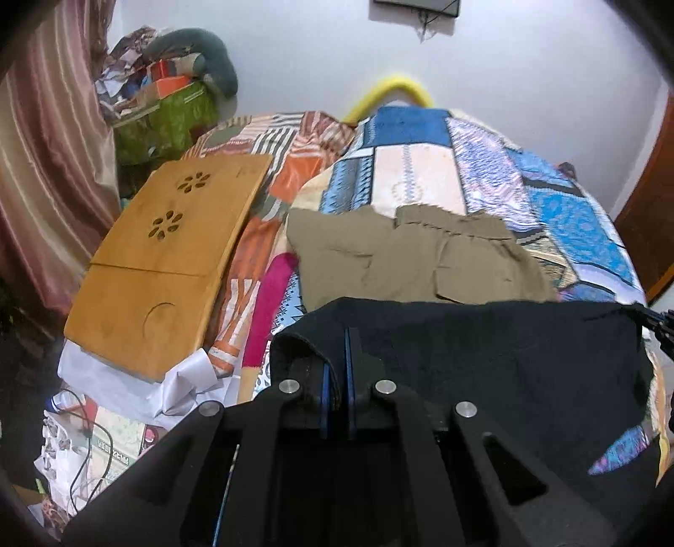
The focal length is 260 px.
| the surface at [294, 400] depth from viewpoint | 7.2 cm |
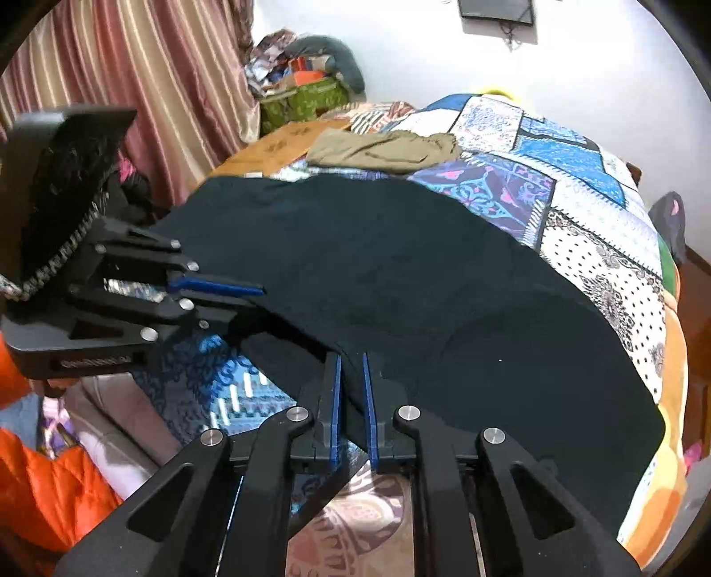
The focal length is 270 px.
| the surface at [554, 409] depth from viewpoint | 10.4 cm |
